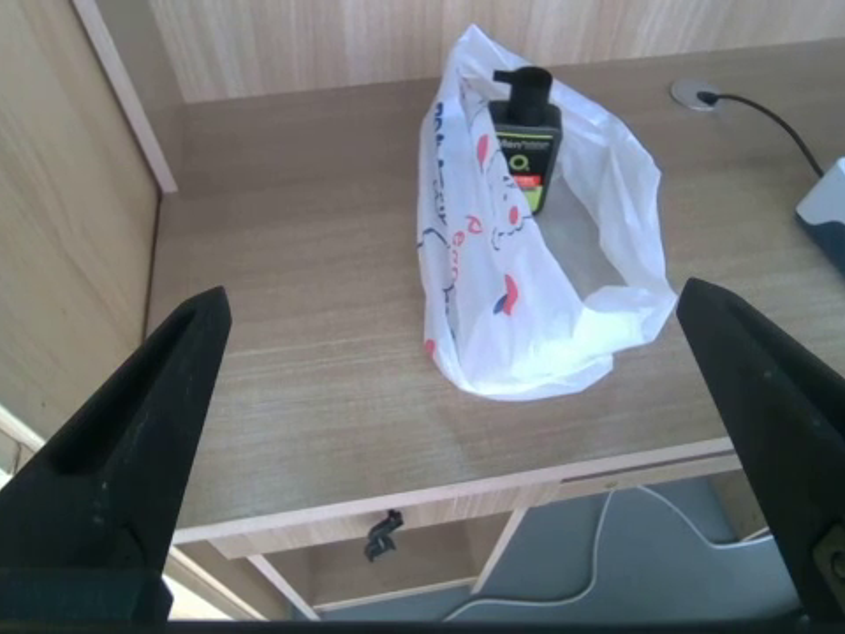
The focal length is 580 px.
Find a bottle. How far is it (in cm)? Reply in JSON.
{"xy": [525, 115], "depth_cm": 44.3}
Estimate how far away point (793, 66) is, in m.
0.658
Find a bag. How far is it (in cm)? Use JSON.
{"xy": [536, 310], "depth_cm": 32.7}
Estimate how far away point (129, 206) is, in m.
0.474
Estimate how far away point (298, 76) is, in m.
0.625
